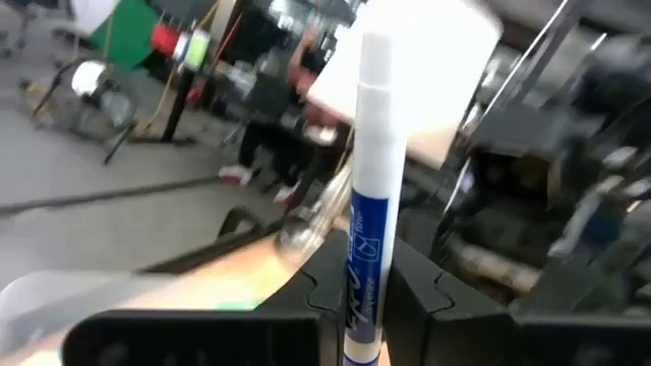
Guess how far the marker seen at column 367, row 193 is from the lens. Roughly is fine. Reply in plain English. From where the picture was taken, the marker seen at column 367, row 193 is about 7 cm away.
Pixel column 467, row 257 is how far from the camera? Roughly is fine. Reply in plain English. The camera sees pixel column 467, row 257 at a depth of 20 cm.
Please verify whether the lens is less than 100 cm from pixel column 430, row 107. Yes
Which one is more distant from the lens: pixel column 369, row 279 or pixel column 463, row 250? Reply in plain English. As for pixel column 369, row 279 and pixel column 463, row 250, the farther away is pixel column 463, row 250.
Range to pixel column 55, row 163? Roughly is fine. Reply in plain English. Relative to the camera, pixel column 55, row 163 sits at a depth of 205 cm.
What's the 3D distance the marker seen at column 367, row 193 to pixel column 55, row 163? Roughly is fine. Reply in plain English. Measured in 3D, the distance from the marker seen at column 367, row 193 to pixel column 55, row 163 is 263 cm.
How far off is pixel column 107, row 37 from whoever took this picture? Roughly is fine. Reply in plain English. Pixel column 107, row 37 sits 411 cm from the camera.
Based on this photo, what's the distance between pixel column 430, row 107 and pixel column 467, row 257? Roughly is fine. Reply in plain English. Straight-line distance, pixel column 430, row 107 to pixel column 467, row 257: 33 cm.
